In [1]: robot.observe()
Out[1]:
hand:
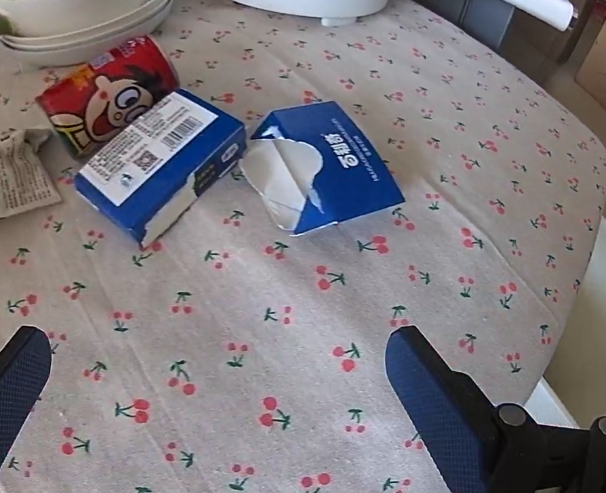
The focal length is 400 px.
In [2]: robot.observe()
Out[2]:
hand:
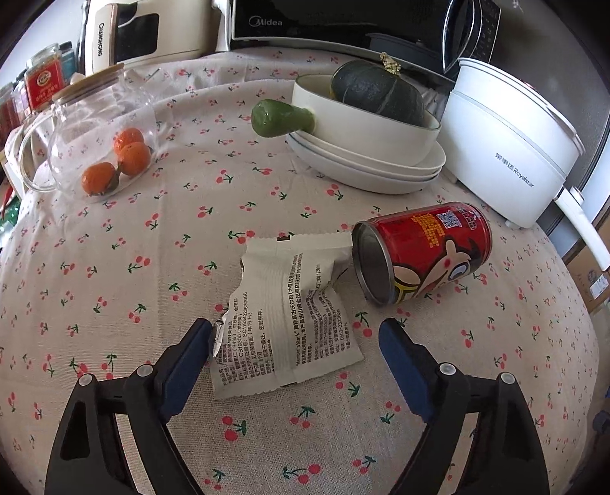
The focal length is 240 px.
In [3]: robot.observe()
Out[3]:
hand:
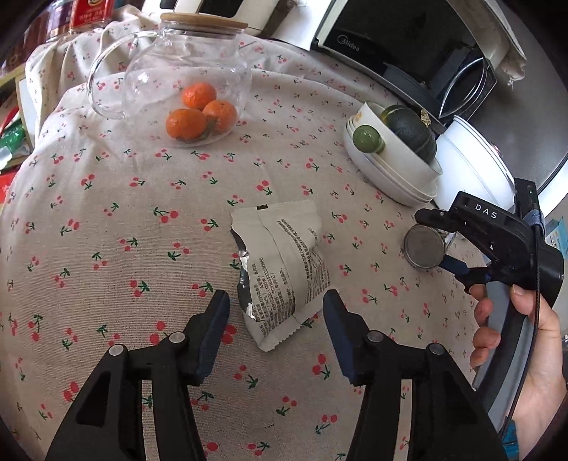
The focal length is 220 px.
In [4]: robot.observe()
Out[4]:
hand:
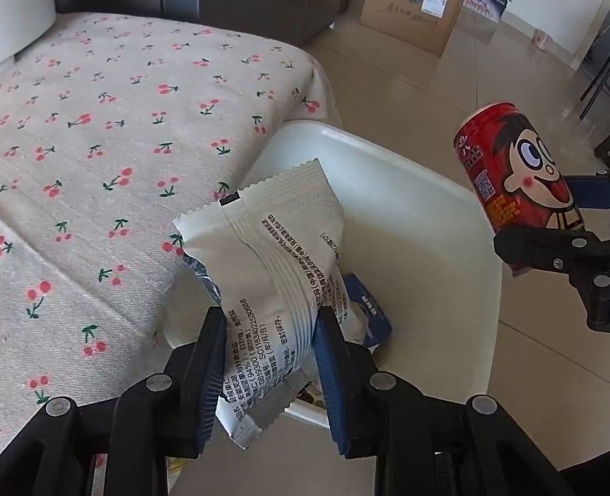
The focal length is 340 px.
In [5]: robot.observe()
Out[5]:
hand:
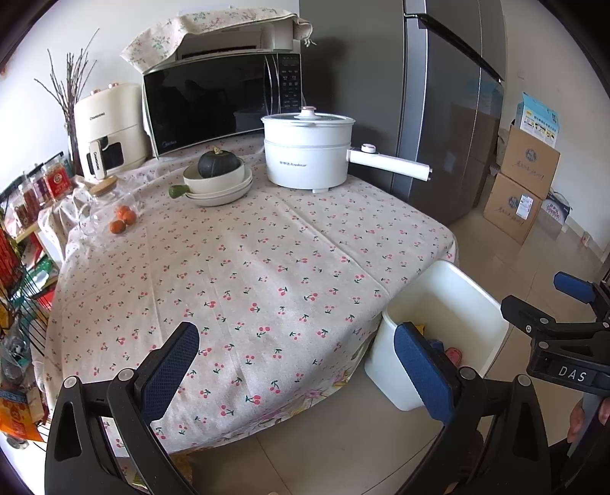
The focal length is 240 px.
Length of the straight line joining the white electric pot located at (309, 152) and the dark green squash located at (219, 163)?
8.0 inches
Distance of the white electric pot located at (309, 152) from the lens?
18.9 inches
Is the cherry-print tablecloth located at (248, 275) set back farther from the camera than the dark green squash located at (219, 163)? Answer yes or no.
no
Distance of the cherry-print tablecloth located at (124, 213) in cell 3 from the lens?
4.8 inches
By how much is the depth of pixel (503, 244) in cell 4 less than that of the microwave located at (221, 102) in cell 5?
14.5 inches
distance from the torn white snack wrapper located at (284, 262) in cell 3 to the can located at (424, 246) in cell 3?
6.1 inches
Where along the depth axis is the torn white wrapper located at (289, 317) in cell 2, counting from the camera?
3.9 inches
